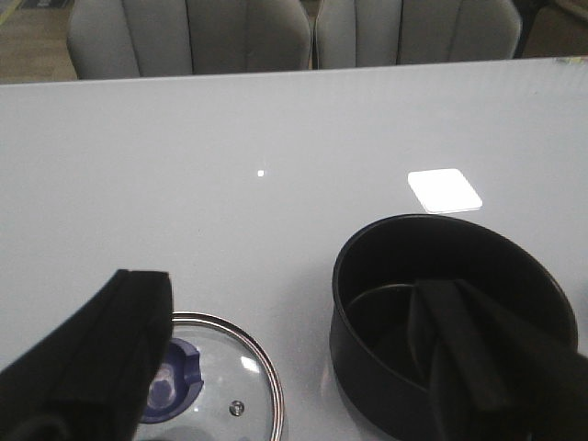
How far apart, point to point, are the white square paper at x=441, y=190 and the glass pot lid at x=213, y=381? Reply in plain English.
In the real scene, the white square paper at x=441, y=190 and the glass pot lid at x=213, y=381 are separated by 14.1 in, point to point.
